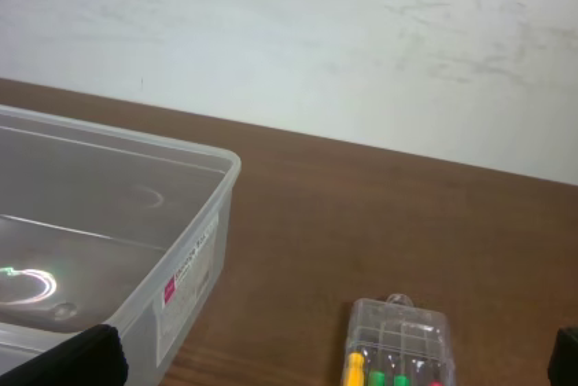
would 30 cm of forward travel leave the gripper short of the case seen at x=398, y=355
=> no
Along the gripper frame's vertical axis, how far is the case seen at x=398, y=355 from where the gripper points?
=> down by 16.1 cm
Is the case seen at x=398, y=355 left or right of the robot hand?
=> right
